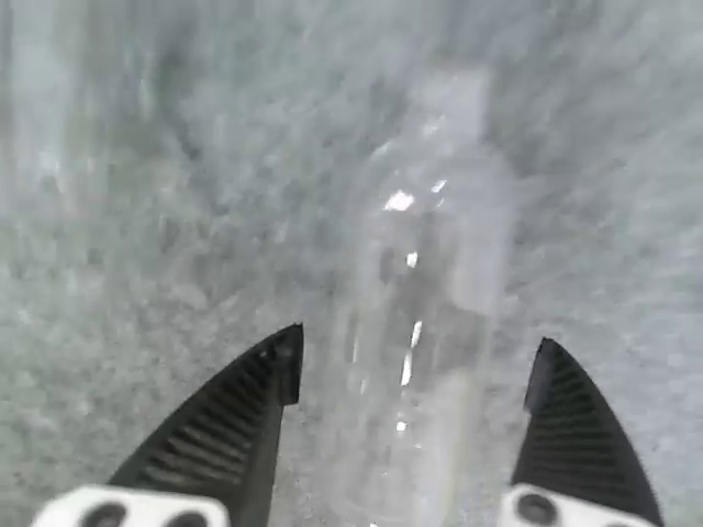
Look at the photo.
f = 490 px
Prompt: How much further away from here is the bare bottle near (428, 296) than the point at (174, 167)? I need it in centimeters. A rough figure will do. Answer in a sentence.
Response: In this image, the bare bottle near (428, 296) is behind the point at (174, 167) by roughly 2 centimetres.

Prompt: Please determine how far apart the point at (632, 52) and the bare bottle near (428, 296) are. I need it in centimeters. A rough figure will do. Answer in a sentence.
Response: The point at (632, 52) and the bare bottle near (428, 296) are 9 centimetres apart.

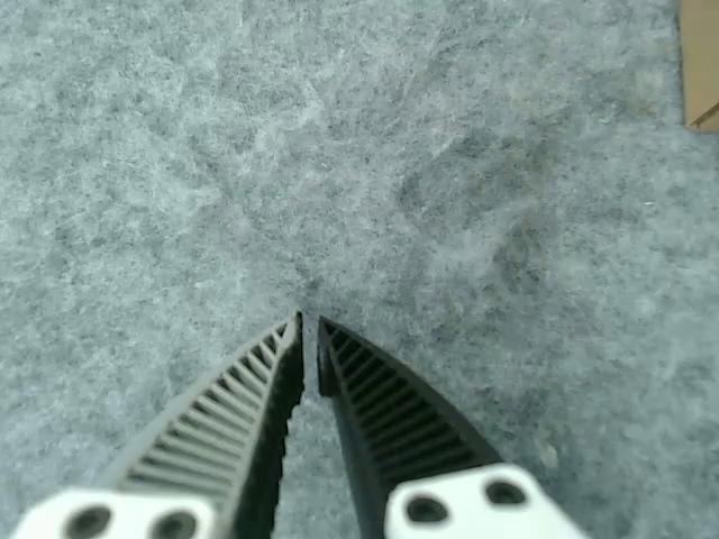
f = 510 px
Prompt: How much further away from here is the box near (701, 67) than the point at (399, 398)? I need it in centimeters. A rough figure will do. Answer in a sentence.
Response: In this image, the box near (701, 67) is behind the point at (399, 398) by roughly 5 centimetres.

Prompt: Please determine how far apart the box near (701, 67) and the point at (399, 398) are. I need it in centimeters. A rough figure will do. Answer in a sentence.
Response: The box near (701, 67) and the point at (399, 398) are 14 centimetres apart.

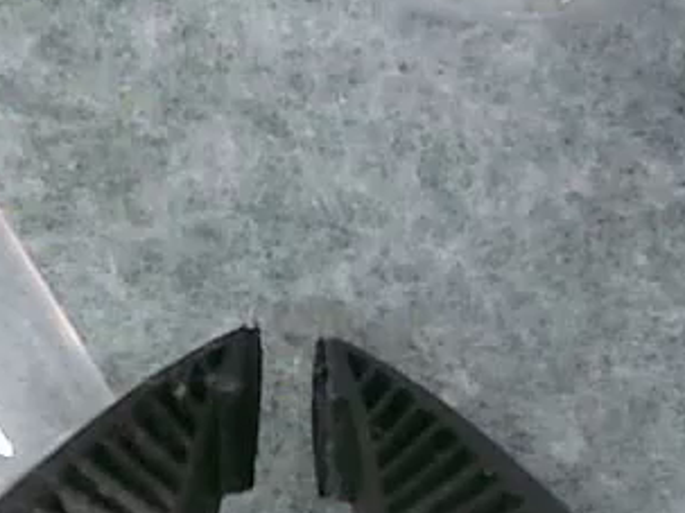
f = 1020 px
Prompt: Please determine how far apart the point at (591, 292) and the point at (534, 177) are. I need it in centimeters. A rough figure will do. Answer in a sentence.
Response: The point at (591, 292) and the point at (534, 177) are 2 centimetres apart.

